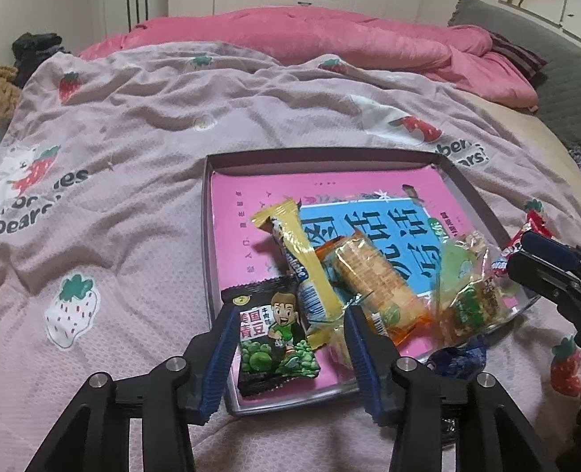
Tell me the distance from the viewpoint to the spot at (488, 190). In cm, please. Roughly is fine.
About 32cm
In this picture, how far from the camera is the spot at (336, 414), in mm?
About 149mm
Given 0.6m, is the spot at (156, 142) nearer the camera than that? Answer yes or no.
Yes
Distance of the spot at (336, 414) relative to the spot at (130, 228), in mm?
About 220mm
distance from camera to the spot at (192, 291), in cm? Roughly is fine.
About 19cm
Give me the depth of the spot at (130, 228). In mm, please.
About 214mm
